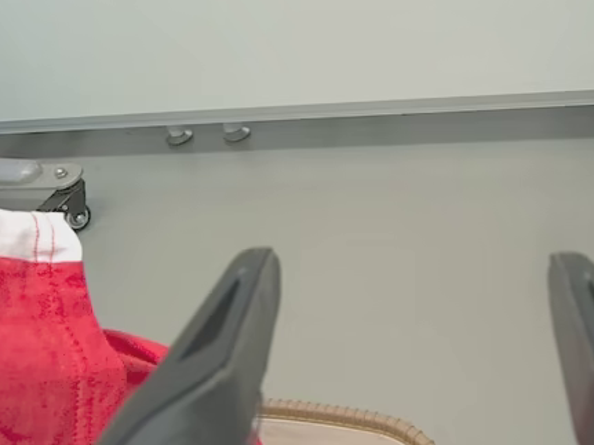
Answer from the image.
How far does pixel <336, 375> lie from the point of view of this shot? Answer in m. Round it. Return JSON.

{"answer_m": 0.63}

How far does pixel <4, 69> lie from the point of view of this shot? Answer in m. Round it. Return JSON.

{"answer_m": 0.93}

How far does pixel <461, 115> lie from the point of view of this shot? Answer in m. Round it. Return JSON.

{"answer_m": 0.88}

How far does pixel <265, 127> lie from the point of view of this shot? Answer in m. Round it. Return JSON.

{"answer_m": 0.98}

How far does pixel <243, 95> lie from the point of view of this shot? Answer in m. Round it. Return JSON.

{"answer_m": 0.86}

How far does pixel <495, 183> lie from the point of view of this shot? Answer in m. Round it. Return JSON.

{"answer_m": 0.76}

